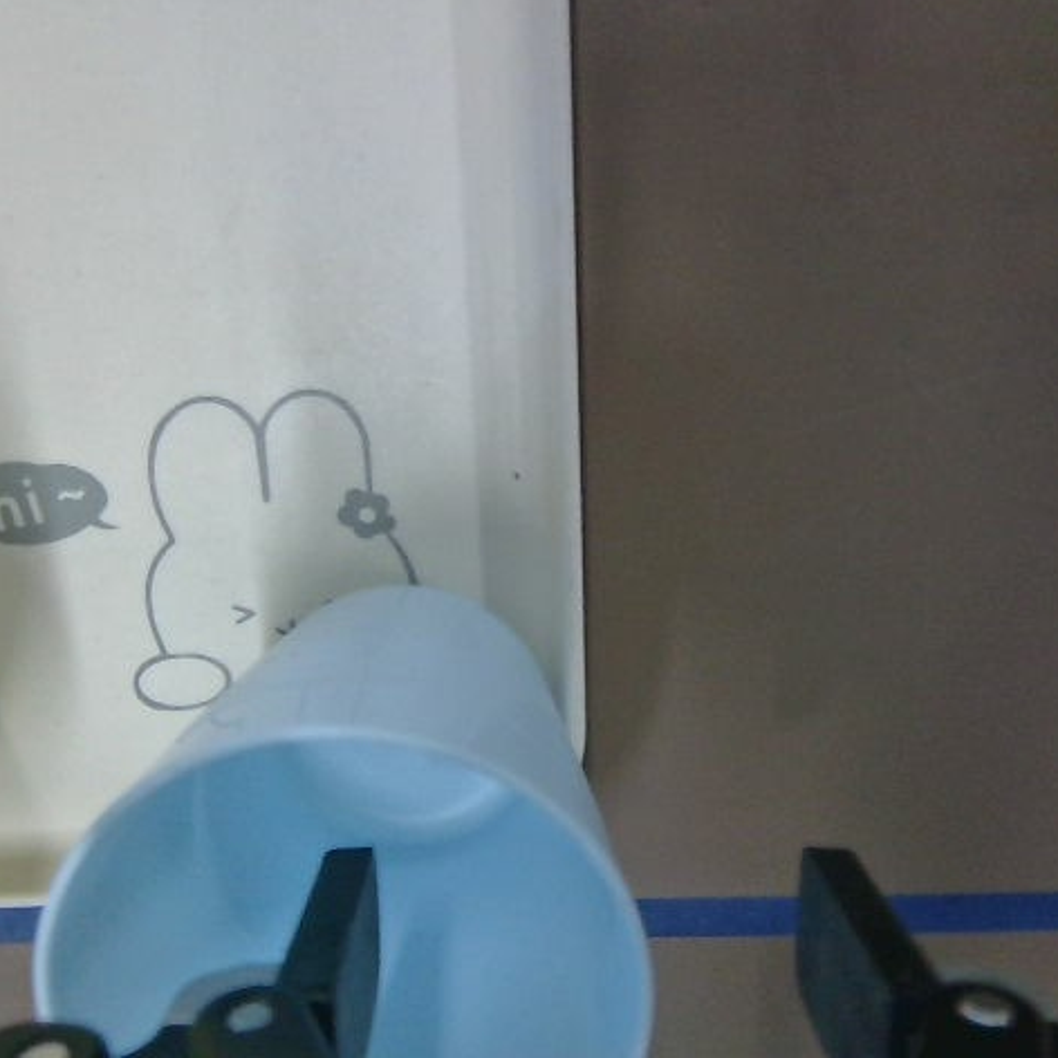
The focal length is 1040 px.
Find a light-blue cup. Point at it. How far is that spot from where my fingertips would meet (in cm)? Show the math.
Where the fingertips would meet: at (601, 897), depth ≈ 16.0 cm
Light-blue cup: at (471, 882), depth ≈ 19.5 cm
Forward = object depth - fingertip depth = 19.5 - 16.0 = 3.5 cm
Right of the fingertips ≈ -2.2 cm
Down from the fingertips ≈ 1.0 cm
Straight-line distance = √(forward² + right² + down²) = √(3.5² + (-2.2)² + 1.0²) = 4.3 cm
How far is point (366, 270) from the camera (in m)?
0.186
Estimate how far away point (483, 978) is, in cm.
17.1
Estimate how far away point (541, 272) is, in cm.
18.6
